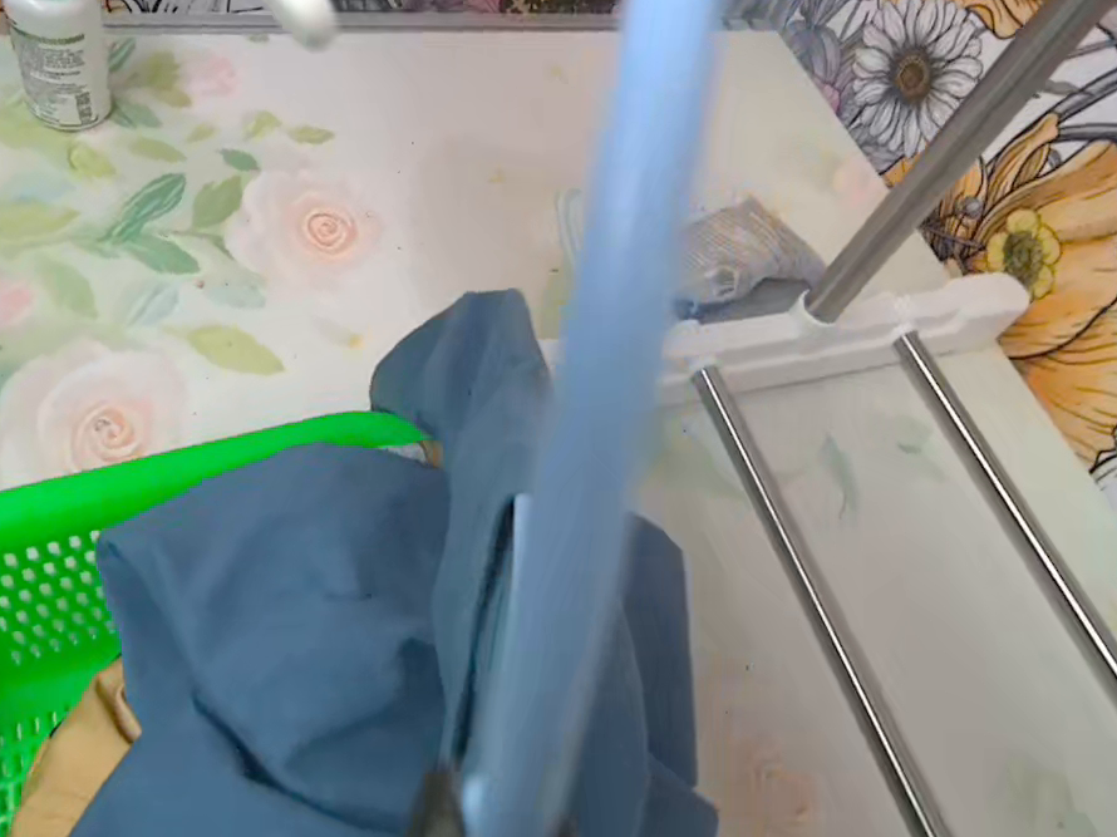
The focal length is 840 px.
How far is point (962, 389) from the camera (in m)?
0.590
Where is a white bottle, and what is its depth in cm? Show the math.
Position in the image: (54, 50)
Edges: (7, 35), (101, 19)
Size in the image = √((101 − 7)² + (35 − 19)²) = 95 px
Physical size ≈ 5.0 cm
Depth = focal length × physical size / size in the image = 840 × 5.0 / 95 = 44.2 cm
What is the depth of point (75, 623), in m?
0.344
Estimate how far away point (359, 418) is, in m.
0.348
